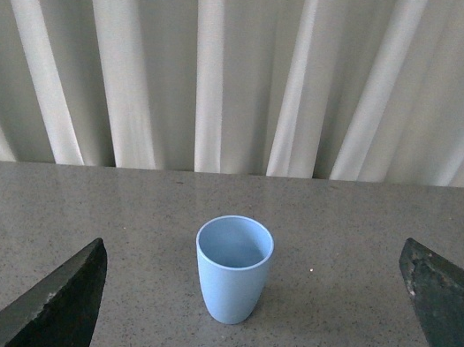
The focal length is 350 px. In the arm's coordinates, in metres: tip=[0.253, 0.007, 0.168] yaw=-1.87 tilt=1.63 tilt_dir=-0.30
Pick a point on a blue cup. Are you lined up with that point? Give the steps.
Blue cup: pixel (233, 269)
Spot straight below the gripper: below the picture
Error right in the picture ≈ 0.011 m
Error up in the picture ≈ 0.168 m
Picture right, in the arm's axes = (cos(yaw), sin(yaw)) = (cos(-1.87), sin(-1.87)) = (-0.295, -0.956)
Picture up, in the arm's axes = (-sin(yaw), cos(yaw)) = (0.956, -0.295)
Move = error right × picture right + error up × picture up = 0.011 × (-0.295, -0.956) + 0.168 × (0.956, -0.295) = (0.157, -0.060) m
Target = tip + move = (0.253, 0.007) + (0.157, -0.060) = (0.410, -0.053) m
Distance to move = √(0.157² + (-0.060)²) = 0.168 m
Lined up (within 0.02 m)? 0.168 ≥ 0.02, so no
